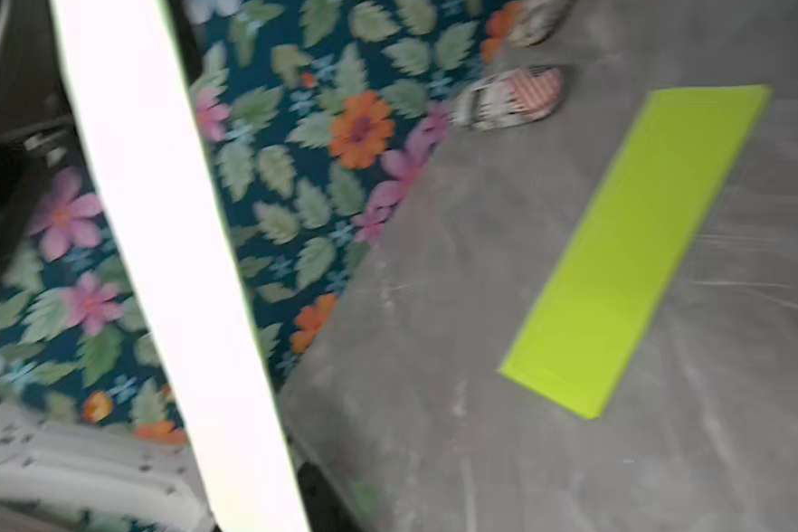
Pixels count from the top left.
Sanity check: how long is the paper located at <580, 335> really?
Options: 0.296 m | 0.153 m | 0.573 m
0.296 m
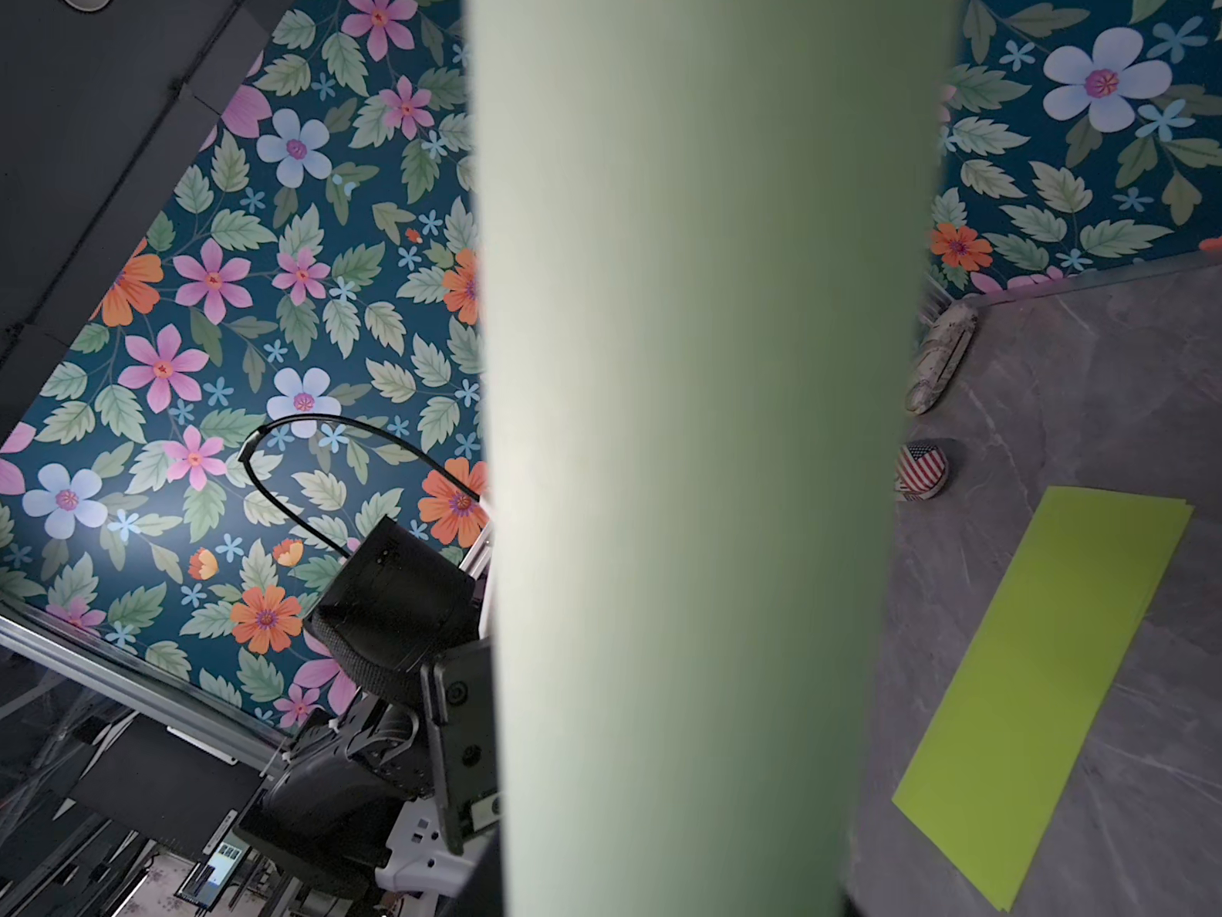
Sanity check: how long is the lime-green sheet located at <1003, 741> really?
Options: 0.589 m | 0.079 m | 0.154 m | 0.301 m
0.301 m
